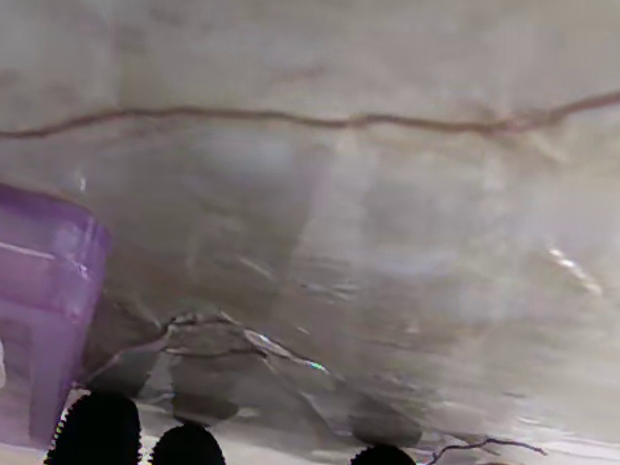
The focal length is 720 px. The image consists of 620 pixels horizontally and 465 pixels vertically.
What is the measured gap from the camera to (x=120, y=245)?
77 millimetres

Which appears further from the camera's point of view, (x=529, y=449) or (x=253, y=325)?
(x=529, y=449)

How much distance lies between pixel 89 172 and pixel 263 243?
2.0 centimetres

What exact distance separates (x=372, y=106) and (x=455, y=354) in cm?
5.4

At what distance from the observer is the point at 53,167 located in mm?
68

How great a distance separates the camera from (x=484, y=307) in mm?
85

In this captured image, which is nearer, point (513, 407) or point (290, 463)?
point (513, 407)

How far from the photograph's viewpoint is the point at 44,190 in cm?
6.9

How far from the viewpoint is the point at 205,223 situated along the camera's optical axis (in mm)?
75

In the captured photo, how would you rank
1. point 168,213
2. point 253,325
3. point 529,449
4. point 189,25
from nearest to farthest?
point 189,25 < point 168,213 < point 253,325 < point 529,449

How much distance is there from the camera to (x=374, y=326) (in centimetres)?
9.5

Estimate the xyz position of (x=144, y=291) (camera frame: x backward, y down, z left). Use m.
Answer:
(-0.088, 0.007, 0.021)

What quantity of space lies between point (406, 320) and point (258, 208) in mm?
30

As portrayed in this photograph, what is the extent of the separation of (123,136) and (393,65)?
24 mm

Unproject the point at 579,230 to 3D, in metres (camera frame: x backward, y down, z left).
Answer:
(-0.068, 0.000, -0.023)

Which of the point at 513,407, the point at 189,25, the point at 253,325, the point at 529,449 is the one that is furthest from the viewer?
the point at 529,449

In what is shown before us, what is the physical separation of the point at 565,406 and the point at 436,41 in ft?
0.27

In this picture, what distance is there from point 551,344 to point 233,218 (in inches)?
1.74

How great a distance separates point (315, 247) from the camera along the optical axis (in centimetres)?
7.7

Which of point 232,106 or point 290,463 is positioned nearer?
point 232,106

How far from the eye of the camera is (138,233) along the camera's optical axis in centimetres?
7.5

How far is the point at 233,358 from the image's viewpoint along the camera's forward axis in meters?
0.11

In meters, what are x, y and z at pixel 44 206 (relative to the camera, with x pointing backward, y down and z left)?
(-0.070, -0.003, 0.026)
